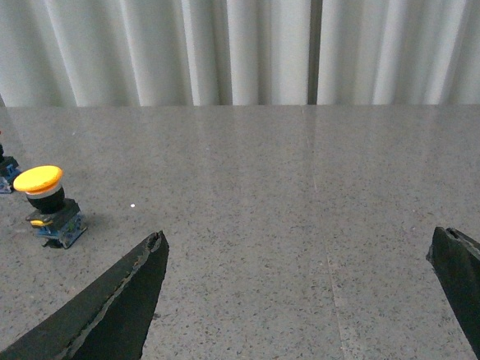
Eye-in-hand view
the yellow cap approach depth from the jaw tips: 0.17 m
lateral correction for the yellow cap: left
